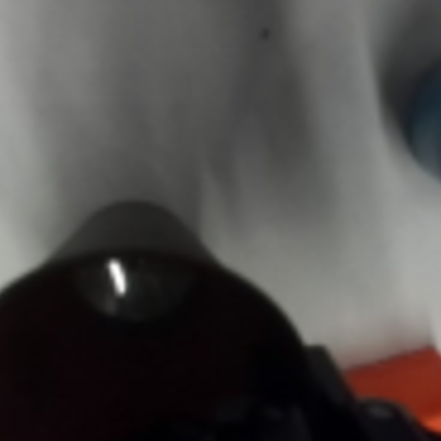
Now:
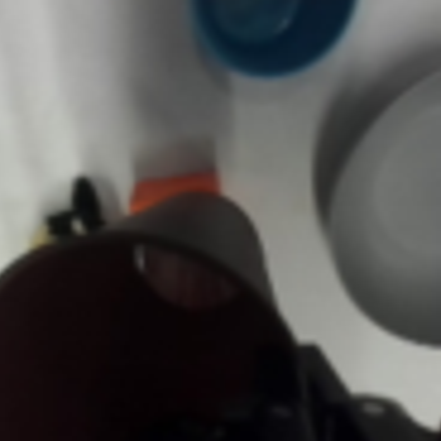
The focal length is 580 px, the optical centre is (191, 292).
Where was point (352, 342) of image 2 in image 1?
out of view
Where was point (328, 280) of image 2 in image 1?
out of view
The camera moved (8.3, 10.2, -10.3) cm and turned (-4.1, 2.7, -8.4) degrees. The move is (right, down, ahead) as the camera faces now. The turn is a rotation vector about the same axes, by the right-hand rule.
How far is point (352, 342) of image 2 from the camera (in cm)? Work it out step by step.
In image 1: out of view, so can't triangulate
Estimated depth ≈ 42.6 cm
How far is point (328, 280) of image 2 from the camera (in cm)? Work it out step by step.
In image 1: out of view, so can't triangulate
Estimated depth ≈ 40.8 cm
